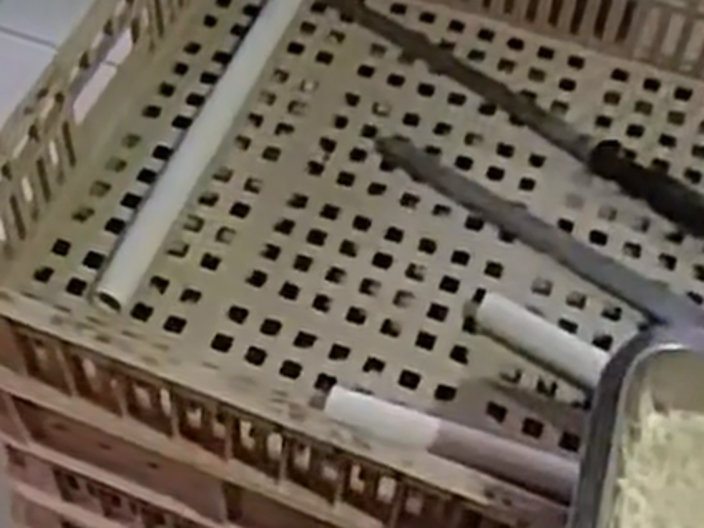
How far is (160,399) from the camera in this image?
711 mm

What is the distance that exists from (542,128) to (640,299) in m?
0.146

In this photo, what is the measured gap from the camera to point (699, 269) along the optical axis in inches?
32.05

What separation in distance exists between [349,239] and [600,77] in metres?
0.233

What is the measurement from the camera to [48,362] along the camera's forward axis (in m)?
0.723

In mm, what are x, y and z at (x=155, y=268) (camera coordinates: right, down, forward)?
(-123, 3, 782)

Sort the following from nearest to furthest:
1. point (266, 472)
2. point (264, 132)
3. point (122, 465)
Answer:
point (266, 472) < point (122, 465) < point (264, 132)

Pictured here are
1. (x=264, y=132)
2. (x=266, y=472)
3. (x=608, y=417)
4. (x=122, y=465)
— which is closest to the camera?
(x=608, y=417)

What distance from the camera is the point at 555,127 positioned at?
0.875 m

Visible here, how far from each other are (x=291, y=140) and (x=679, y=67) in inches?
10.96

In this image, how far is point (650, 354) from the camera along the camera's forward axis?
60.0 centimetres

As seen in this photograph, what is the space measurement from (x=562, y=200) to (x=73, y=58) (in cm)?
32.7

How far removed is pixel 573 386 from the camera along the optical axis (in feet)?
2.470

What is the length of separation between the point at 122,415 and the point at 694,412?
0.312 metres

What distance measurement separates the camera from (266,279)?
78.3cm

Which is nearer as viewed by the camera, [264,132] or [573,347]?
[573,347]

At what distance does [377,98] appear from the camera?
2.903 ft

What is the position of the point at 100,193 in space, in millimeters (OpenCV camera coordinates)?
(-163, -46, 807)

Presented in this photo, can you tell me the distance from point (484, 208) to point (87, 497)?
1.075 ft

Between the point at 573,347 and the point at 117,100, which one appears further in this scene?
the point at 117,100

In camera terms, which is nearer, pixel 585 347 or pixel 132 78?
pixel 585 347

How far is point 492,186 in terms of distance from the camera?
0.844 m

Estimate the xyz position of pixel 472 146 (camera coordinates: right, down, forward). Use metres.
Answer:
(0.081, -0.079, 0.858)
